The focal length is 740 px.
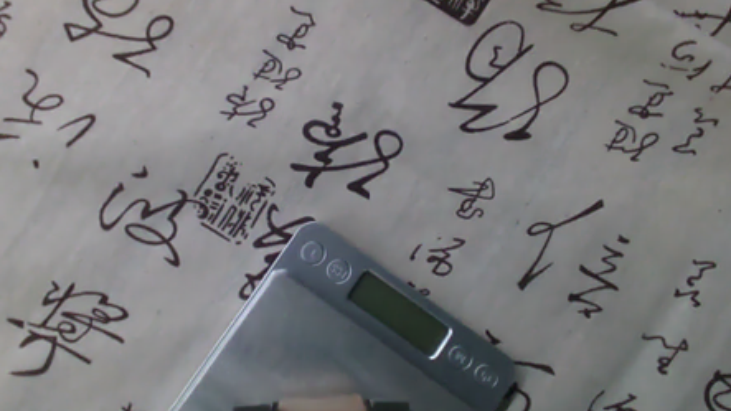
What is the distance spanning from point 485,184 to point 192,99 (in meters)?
0.127

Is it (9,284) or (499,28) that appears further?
(499,28)

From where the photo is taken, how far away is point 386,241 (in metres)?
0.308

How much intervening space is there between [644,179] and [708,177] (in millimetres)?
27

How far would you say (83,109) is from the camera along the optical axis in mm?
302

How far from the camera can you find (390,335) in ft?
0.974

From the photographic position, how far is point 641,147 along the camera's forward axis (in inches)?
12.62

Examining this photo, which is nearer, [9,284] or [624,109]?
[9,284]

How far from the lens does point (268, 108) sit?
0.308m

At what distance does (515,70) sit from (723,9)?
0.094 meters

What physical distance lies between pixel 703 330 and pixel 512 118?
11.9 cm

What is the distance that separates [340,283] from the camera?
11.72 inches

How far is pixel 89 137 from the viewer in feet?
0.987

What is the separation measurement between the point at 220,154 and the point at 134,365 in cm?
9.2

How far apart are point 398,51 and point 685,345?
0.560ft

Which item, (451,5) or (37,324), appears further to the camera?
(451,5)

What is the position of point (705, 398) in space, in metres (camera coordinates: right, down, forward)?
(0.140, 0.080, 0.315)

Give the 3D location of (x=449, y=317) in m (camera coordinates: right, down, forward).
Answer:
(0.034, 0.045, 0.301)

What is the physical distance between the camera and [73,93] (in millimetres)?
303

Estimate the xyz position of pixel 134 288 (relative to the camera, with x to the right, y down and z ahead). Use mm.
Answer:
(-94, 34, 299)

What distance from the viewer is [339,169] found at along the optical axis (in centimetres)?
30.8
